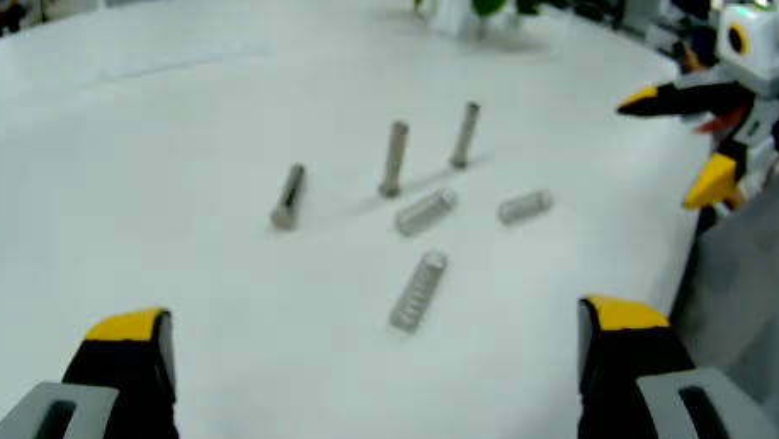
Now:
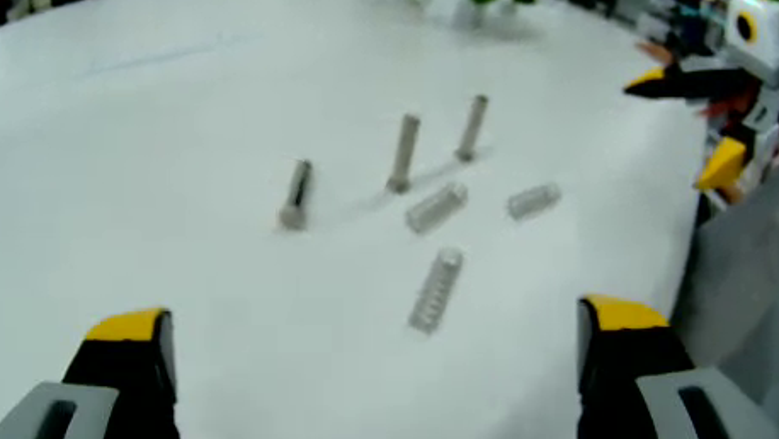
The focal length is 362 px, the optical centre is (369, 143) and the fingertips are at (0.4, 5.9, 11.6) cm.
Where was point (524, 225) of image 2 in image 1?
[515, 230]
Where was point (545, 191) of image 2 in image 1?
[538, 198]
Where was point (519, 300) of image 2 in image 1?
[506, 303]
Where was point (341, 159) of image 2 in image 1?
[336, 164]
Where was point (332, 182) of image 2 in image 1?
[325, 185]
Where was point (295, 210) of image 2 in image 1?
[286, 211]
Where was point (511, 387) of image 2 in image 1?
[498, 390]
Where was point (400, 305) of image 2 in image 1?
[384, 306]
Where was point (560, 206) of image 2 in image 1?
[553, 213]
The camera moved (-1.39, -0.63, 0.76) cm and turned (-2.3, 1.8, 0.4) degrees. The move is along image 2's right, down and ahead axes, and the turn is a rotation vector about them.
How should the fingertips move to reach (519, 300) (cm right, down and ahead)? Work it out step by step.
Same point in image 1: (506, 303)
Lens distortion: too large to triangulate
Depth by eye: about 18.9 cm
Right of the camera: about 9.0 cm
Down from the camera: about 9.4 cm
Offset = (right, down, depth) - fingertips = (9.0, 9.4, 18.9) - (0.4, 5.9, 11.6) = (8.6, 3.5, 7.3) cm
Between the fingers? no
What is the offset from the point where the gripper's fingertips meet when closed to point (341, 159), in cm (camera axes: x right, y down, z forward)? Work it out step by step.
Same point in image 1: (336, 164)
Lens distortion: small
Corrected for the turn = (336, 164) rotated by (2.3, -1.8, -0.4) degrees = (325, 150)
Parallax in x = 325 - 341 = -16 px
Pixels from centre = 325 - 369 = -44 px
Depth = (focal length * move right - pixels from centre * move ahead) / parallax = (362 * (-1.39) - (-44) * 0.76) / (-16) = (-503.18 - (-33.44)) / (-16) = -469.74 / (-16) = 29.4 cm
Right of the camera = (x - centre x) * depth / focal length = (341 - 369) * 29.4 / 362 = -2.3 cm
Down from the camera = (y - centre y) * depth / focal length = (159 - 143) * 29.4 / 362 = 1.3 cm
Offset = (right, down, depth) - fingertips = (-2.3, 1.3, 29.4) - (0.4, 5.9, 11.6) = (-2.7, -4.6, 17.8) cm
Between the fingers? no
